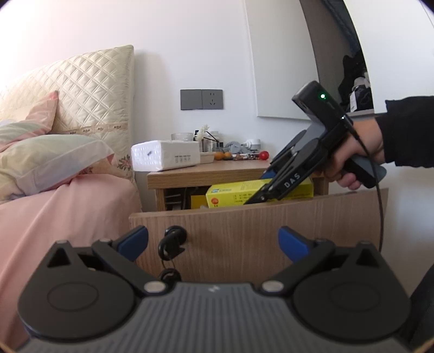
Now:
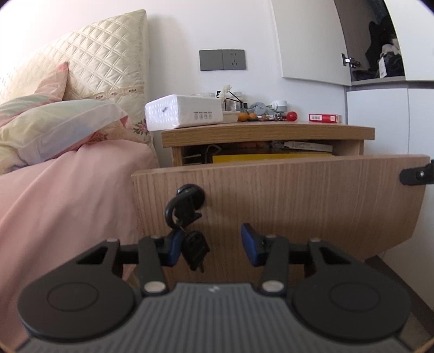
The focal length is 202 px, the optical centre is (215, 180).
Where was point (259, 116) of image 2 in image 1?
[234, 155]
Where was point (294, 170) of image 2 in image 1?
[257, 214]
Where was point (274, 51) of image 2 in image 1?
[250, 91]
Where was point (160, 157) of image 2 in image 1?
[141, 192]
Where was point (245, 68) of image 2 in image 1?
[222, 107]
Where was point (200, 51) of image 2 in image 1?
[181, 91]
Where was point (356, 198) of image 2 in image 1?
[313, 232]
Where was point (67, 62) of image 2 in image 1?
[57, 91]
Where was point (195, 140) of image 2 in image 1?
[176, 184]
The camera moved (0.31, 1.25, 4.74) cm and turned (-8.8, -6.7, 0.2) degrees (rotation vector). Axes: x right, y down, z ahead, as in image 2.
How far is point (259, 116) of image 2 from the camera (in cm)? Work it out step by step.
Same point in image 1: (234, 155)
Lens distortion: small
Without the rotation = (234, 155) rotated by (8.8, 6.7, -0.2) degrees = (259, 122)
Parallax in y = 122 - 116 = 6 px, too small to triangulate
Depth ~ 61.3 cm
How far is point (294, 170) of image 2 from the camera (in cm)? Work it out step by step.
Same point in image 1: (257, 214)
Lens distortion: too large to triangulate
Depth ~ 15.7 cm
